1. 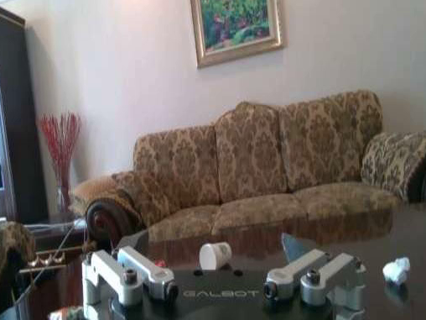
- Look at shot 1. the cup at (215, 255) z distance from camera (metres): 0.89
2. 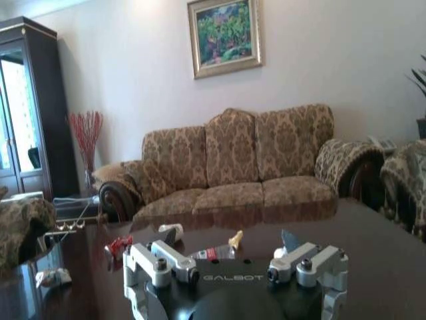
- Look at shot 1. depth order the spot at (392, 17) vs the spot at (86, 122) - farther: spot at (86, 122)
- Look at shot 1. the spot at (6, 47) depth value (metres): 2.51
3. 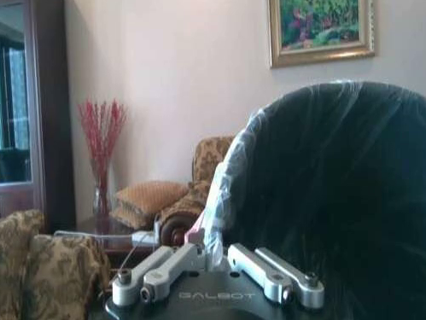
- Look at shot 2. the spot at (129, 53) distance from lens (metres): 2.72
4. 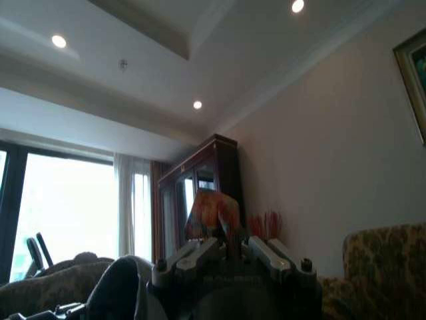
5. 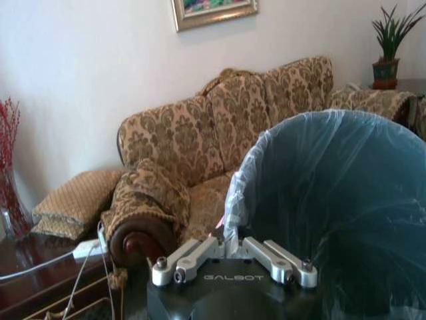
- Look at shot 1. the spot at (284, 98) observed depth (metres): 2.52
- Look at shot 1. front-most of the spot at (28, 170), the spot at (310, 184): spot at (310, 184)
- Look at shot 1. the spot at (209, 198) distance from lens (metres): 2.26
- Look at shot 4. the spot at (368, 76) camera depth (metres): 1.96
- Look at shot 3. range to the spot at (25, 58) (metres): 2.05
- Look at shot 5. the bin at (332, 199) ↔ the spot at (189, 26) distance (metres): 1.90
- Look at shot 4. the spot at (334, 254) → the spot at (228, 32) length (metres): 1.91
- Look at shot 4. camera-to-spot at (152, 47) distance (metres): 2.26
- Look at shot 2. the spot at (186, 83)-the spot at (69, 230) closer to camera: spot at (69, 230)
